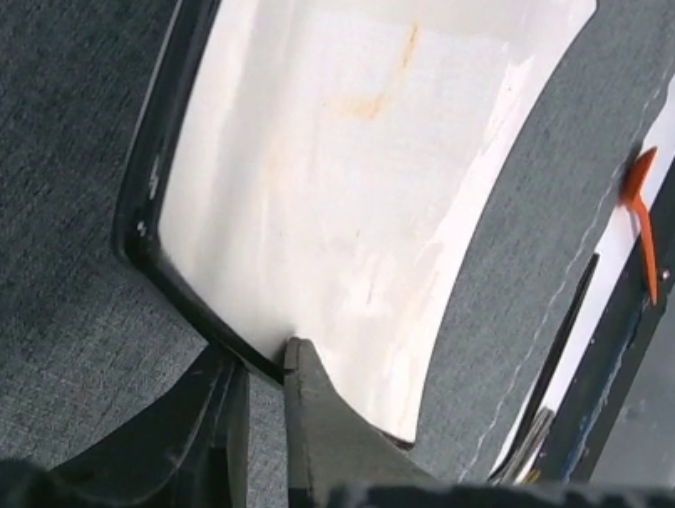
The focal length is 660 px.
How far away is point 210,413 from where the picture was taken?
0.095 meters

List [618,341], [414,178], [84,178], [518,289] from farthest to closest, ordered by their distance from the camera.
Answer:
[618,341], [518,289], [414,178], [84,178]

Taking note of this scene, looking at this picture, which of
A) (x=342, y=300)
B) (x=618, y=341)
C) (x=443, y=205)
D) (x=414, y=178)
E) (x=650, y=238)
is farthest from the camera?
(x=618, y=341)

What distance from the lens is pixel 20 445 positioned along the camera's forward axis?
0.141 metres

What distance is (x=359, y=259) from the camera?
21.3 cm

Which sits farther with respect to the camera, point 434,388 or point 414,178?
point 434,388

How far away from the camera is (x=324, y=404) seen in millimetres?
99

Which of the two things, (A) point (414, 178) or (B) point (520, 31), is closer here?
(A) point (414, 178)

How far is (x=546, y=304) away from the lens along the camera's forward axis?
38.3 cm

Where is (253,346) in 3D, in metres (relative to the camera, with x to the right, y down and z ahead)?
(-0.019, 0.020, 0.144)

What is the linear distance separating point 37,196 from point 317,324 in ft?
0.276

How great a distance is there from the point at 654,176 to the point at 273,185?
1.264ft

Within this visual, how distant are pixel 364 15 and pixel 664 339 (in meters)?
0.540

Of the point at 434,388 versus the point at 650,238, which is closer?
the point at 434,388

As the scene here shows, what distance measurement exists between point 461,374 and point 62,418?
0.216 meters

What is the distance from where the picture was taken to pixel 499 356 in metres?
0.350

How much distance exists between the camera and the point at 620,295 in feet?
1.594

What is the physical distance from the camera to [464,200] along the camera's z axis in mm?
273

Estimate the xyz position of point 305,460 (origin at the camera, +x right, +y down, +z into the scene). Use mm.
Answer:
(-4, 25, 79)

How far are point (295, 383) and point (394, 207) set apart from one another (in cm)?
12.7

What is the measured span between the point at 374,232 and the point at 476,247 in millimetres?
93

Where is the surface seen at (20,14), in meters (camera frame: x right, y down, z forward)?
(-0.064, -0.049, 0.129)

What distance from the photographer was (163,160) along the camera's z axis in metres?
0.118
